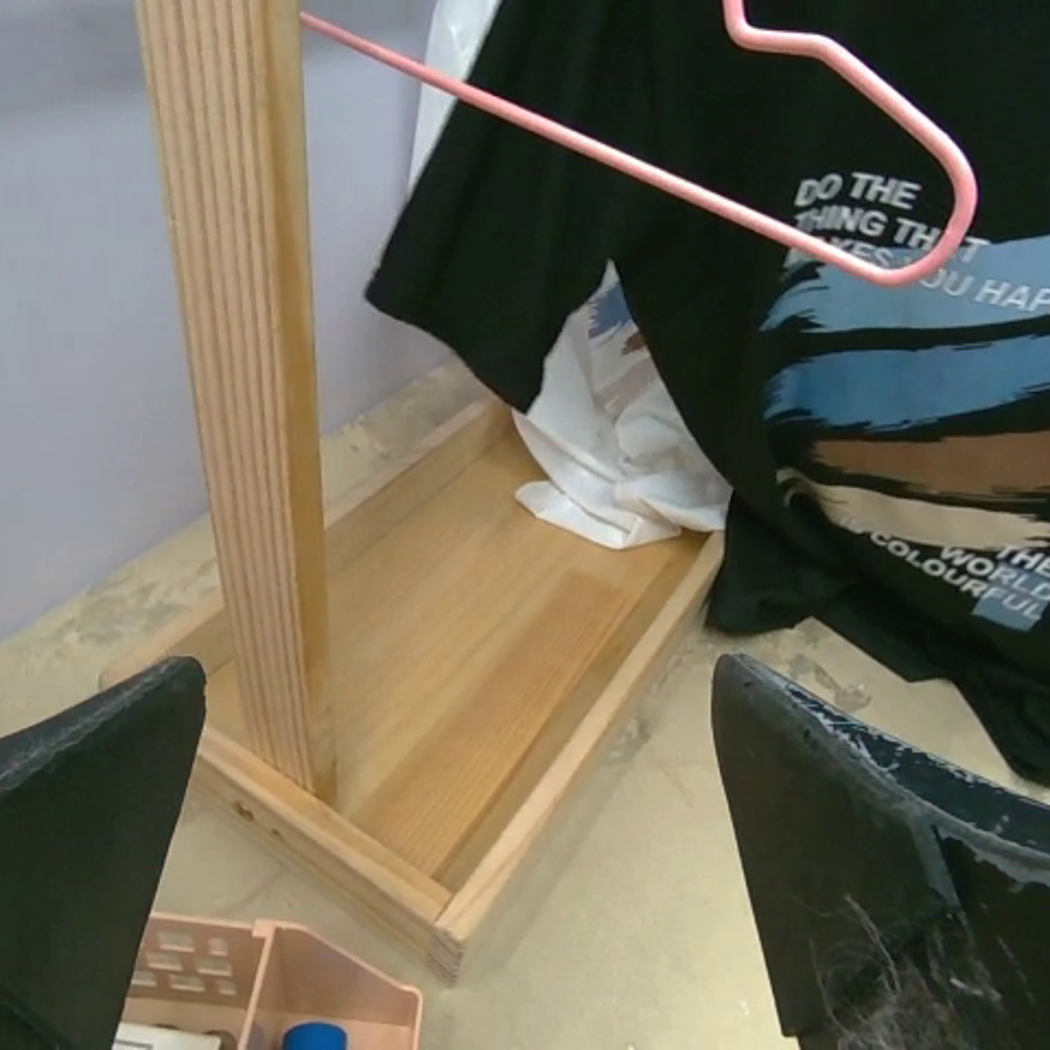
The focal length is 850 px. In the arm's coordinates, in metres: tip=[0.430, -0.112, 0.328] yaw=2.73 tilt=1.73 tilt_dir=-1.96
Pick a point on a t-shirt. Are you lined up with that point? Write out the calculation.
T-shirt: at (976, 329)
Spot straight below the gripper: below the picture
Error right in the picture ≈ 0.267 m
Error up in the picture ≈ 0.312 m
Picture right, in the arm's axes = (cos(yaw), sin(yaw)) = (cos(2.73), sin(2.73)) = (-0.916, 0.400)
Picture up, in the arm's axes = (-sin(yaw), cos(yaw)) = (-0.400, -0.916)
Move = error right * picture right + error up * picture up = 0.267 * (-0.916, 0.400) + 0.312 * (-0.400, -0.916) = (-0.369, -0.179) m
Target = tip + move = (0.430, -0.112) + (-0.369, -0.179) = (0.061, -0.291) m
Length of the move = sqrt((-0.369)^2 + (-0.179)^2) = 0.410 m
Lined up (within 0.02 m)? 0.410 >= 0.02, so no
